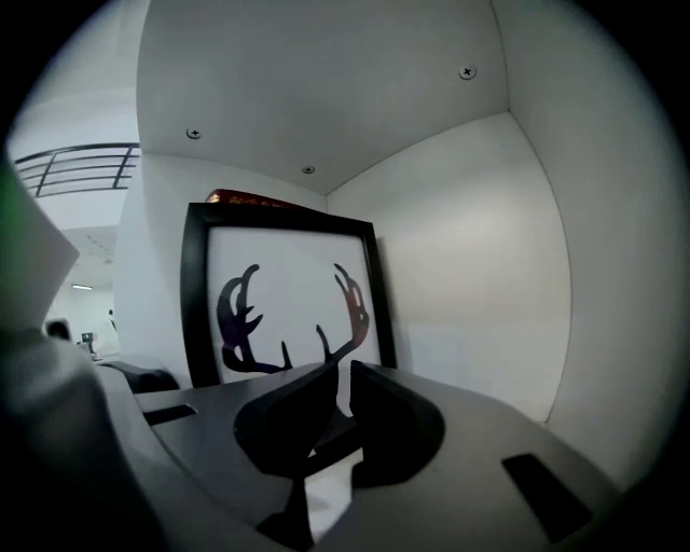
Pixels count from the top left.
From where this photo was taken, how far away is point (458, 383), in inches? Leave out the unit.
Answer:
4.7
Estimate the distance between the camera and point (277, 170). Measure in inches. Leave out the unit.
Answer:
6.4
Please give distance of point (458, 383) from point (406, 360). Measure in inches. Leave out the unit.
Answer:
2.2
Estimate the distance between the camera and point (406, 360). Measure in inches. Leave out the unit.
Answer:
6.2
